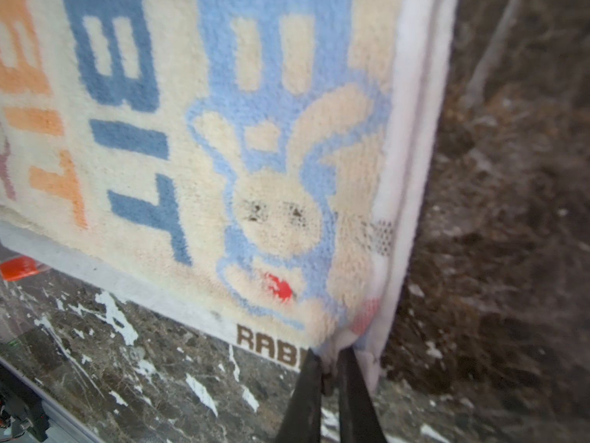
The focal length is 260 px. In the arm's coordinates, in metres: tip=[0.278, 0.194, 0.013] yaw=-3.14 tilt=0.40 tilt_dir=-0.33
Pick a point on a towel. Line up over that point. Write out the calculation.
Towel: pixel (198, 128)
Spot straight below the gripper: (326, 360)
Error right in the image ≈ -0.043 m
Error up in the image ≈ 0.075 m
Image right, in the arm's axes = (cos(yaw), sin(yaw)) = (cos(-3.14), sin(-3.14)) = (-1.000, -0.002)
Image up, in the arm's axes = (-sin(yaw), cos(yaw)) = (0.002, -1.000)
Move = error right × image right + error up × image up = -0.043 × (-1.000, -0.002) + 0.075 × (0.002, -1.000) = (0.043, -0.075) m
Goal = tip + move = (0.278, 0.194) + (0.043, -0.075) = (0.321, 0.119) m
Length of the move = √(0.043² + (-0.075)²) = 0.086 m
Lined up already (within 0.02 m)? 0.086 ≥ 0.02, so no
